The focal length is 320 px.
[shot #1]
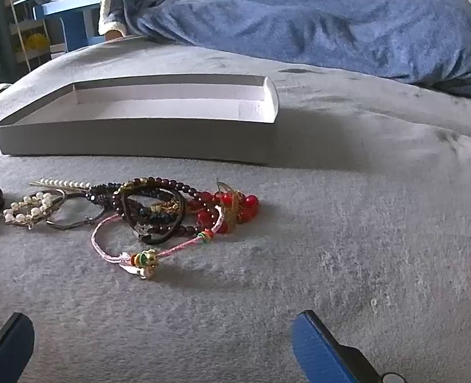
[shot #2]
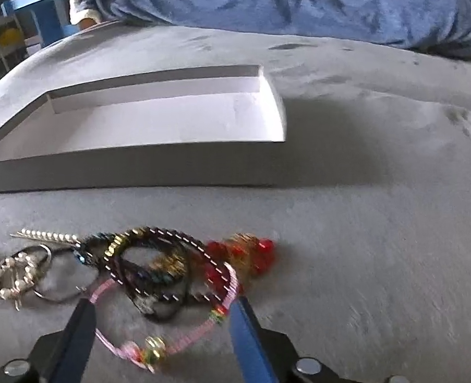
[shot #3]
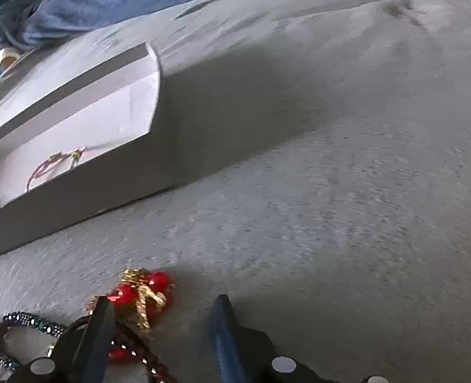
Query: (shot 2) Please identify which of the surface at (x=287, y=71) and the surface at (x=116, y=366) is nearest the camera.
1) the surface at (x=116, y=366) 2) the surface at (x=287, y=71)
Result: 1) the surface at (x=116, y=366)
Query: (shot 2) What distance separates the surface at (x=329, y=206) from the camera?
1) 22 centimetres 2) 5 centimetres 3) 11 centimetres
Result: 1) 22 centimetres
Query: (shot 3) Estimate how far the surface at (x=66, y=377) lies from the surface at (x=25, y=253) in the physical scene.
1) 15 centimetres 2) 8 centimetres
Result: 1) 15 centimetres
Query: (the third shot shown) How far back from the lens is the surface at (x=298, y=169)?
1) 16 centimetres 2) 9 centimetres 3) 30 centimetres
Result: 1) 16 centimetres
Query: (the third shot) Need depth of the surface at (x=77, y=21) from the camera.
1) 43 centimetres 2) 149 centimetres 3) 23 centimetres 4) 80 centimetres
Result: 4) 80 centimetres
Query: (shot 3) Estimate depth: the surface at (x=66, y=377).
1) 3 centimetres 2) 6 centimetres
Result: 2) 6 centimetres
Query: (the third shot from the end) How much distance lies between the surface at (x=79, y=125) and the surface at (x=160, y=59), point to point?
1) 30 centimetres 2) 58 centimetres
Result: 2) 58 centimetres
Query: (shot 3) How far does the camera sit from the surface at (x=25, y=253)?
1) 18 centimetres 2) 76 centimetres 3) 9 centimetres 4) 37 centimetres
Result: 1) 18 centimetres
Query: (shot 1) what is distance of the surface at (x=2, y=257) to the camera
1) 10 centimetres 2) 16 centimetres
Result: 2) 16 centimetres
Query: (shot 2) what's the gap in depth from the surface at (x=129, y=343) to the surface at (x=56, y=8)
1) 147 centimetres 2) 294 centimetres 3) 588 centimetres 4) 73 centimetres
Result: 1) 147 centimetres
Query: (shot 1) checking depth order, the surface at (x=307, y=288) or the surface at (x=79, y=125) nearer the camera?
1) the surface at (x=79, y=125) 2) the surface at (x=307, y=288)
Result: 2) the surface at (x=307, y=288)
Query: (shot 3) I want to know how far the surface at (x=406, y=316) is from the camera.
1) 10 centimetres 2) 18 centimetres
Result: 1) 10 centimetres
